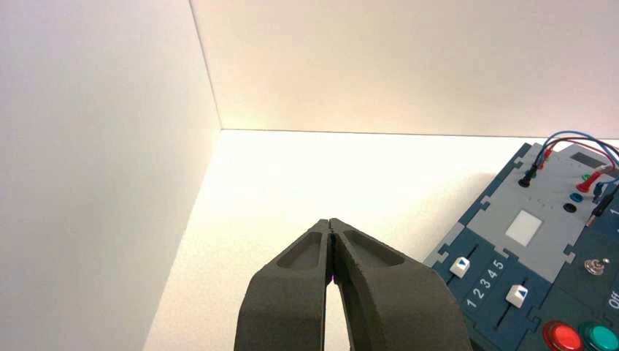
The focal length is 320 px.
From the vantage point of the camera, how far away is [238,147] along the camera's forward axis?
59.1 centimetres

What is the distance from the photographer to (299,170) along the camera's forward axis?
1.803ft

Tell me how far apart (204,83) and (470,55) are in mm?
428

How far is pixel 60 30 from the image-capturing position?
0.248 m

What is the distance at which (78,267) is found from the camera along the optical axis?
27.3 centimetres

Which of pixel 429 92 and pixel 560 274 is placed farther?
pixel 429 92

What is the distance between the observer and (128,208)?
0.340 metres

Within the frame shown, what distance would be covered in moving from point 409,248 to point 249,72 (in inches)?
14.95

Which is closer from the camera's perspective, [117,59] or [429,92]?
[117,59]

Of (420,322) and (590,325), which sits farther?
(590,325)

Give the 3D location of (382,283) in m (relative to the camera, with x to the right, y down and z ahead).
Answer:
(0.019, 0.027, 0.081)

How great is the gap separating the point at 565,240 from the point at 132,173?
49.2 centimetres

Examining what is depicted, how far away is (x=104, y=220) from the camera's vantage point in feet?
1.000

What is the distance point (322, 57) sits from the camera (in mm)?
504

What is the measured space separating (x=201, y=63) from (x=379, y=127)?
332mm

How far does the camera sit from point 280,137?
1.992 ft

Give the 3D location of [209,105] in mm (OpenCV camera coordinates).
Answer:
(-174, -125, 552)

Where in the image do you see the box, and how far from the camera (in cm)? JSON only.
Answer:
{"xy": [541, 256], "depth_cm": 34.5}
